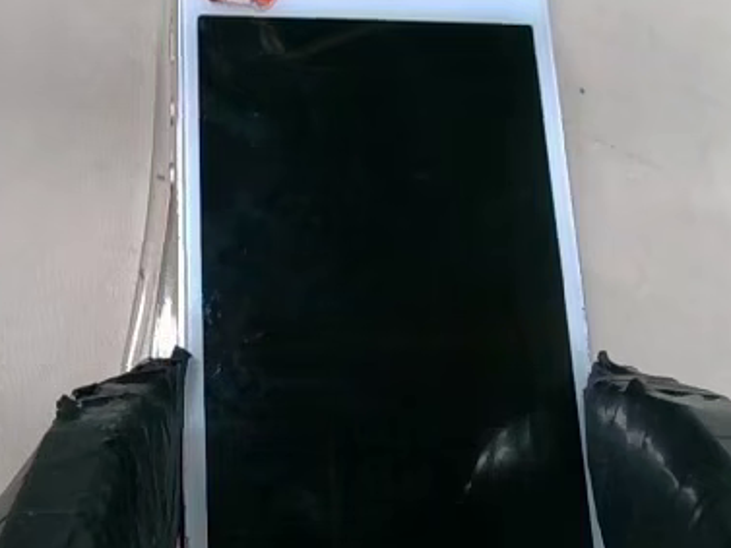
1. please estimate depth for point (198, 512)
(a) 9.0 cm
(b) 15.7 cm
a
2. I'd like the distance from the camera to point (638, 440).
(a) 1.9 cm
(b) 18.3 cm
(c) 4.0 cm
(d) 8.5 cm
d
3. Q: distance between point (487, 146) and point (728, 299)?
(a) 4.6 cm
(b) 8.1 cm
a
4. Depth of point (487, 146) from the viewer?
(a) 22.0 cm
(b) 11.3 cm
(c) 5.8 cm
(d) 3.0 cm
b
